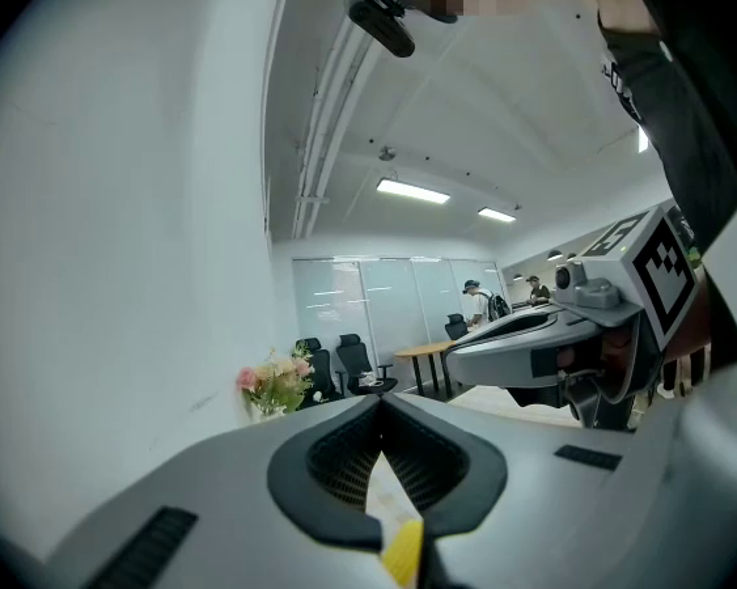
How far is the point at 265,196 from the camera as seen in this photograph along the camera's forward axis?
4.545ft

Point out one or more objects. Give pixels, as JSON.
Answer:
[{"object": "corn cob", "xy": [405, 549]}]

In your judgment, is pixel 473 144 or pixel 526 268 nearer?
pixel 473 144

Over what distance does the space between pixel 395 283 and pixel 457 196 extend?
7.679ft

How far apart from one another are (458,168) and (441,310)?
2.77m

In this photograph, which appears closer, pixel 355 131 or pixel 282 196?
pixel 355 131

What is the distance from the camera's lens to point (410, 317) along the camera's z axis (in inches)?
134.66

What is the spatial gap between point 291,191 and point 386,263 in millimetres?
1997

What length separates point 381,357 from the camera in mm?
3024

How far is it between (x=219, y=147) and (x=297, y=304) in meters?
2.63

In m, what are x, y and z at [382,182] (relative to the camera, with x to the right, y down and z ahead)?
(0.177, -1.424, 2.322)

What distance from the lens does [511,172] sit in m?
3.18

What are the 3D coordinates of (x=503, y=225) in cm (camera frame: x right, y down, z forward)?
(378.8, -197.0, 477.9)

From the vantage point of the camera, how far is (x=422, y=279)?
12.246 feet

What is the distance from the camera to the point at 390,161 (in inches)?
109.90

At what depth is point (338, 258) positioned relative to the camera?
316.9 cm

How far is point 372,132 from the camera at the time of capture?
2.27 meters

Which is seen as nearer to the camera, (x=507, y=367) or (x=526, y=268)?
(x=507, y=367)
